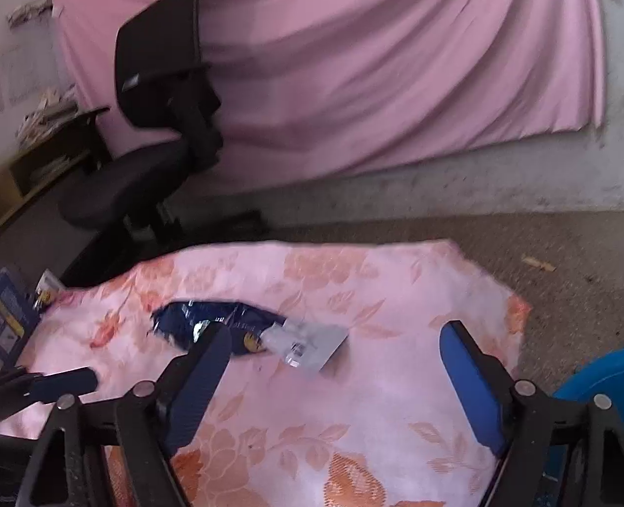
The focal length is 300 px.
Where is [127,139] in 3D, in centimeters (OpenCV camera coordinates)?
(-68.2, -40.8, 90.2)

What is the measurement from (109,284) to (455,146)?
0.932 m

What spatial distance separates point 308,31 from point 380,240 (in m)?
0.720

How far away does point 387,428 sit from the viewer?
0.419ft

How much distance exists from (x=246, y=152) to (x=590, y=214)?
1395 mm

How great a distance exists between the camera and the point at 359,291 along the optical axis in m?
0.209

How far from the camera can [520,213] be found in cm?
96.7

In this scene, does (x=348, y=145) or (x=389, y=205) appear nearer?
(x=348, y=145)

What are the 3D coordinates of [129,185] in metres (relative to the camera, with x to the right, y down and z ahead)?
(-0.372, -0.135, 0.522)

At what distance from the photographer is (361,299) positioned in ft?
0.667

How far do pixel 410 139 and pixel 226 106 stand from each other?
58.5 centimetres

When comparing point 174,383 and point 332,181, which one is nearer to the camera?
point 174,383

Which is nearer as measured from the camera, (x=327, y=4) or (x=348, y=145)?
(x=327, y=4)

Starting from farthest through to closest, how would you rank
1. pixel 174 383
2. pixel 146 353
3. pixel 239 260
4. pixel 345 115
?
pixel 345 115
pixel 239 260
pixel 146 353
pixel 174 383

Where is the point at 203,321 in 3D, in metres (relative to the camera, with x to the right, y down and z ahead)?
(-0.076, 0.047, 0.198)

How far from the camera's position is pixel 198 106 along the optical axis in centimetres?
64.4

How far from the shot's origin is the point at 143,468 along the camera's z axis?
4.4cm

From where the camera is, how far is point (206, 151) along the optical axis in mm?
651

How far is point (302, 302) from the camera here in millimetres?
214

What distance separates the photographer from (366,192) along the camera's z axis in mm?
1053

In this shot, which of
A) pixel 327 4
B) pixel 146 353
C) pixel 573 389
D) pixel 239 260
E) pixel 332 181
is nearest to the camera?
pixel 573 389

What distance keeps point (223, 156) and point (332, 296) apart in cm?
89.7
